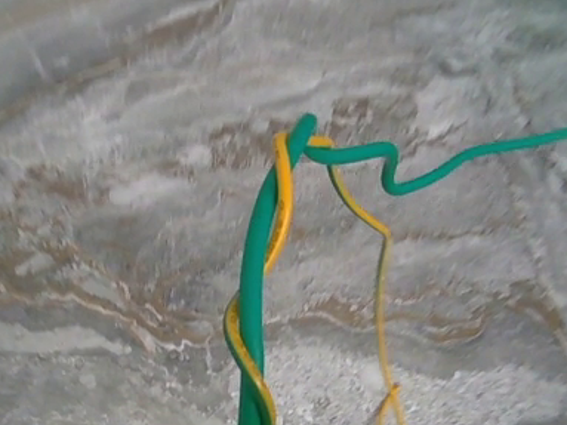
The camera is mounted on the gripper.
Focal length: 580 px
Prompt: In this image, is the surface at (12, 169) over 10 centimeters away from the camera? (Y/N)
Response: Y

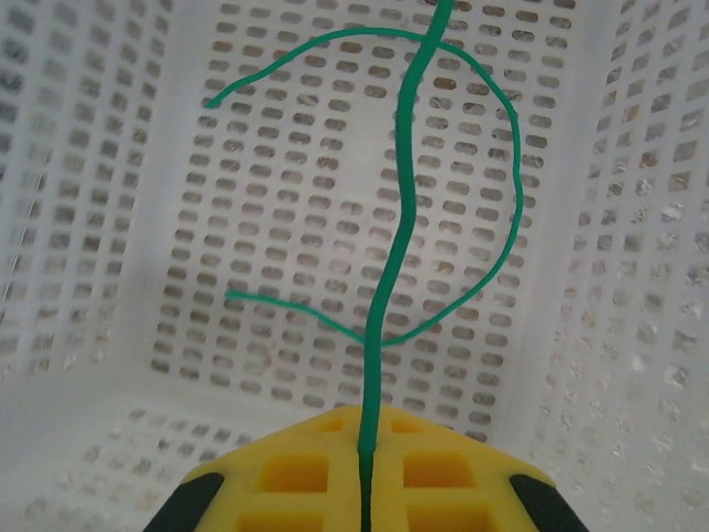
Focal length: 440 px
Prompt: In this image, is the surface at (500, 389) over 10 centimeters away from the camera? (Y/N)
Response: Y

